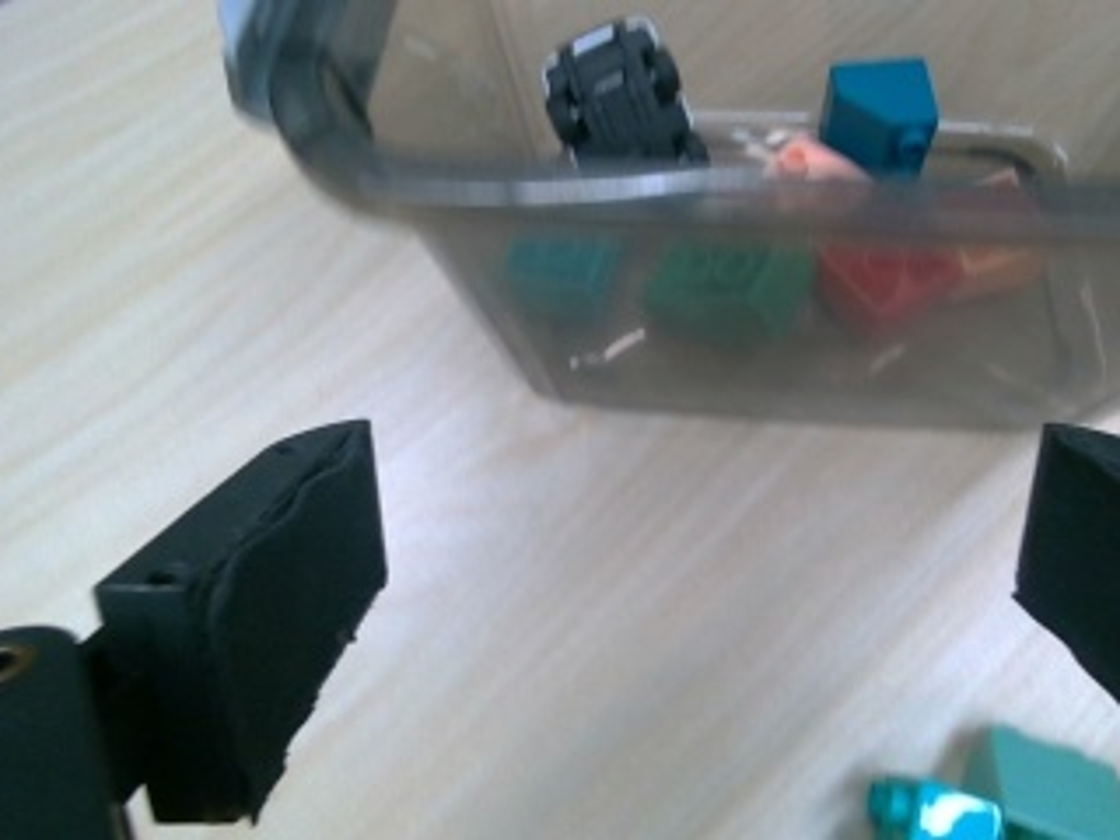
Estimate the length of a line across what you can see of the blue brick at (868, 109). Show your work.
Physical span: about 3.8 cm
Opposite edges: (823, 102), (937, 121)
Apparent span = sqrt((937 - 823)^2 + (121 - 102)^2) = 116 px
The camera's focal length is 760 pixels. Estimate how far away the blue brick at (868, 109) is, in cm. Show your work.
Distance from the camera = focal length * physical span / apparent span = 760 * 3.8 / 116 = 24.9 cm
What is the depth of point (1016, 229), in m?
0.12
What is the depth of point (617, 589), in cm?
22.8
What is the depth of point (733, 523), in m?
0.23
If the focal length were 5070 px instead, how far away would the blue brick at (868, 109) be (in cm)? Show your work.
Distance from the camera = focal length * physical span / apparent span = 5070 * 3.8 / 116 = 166.1 cm
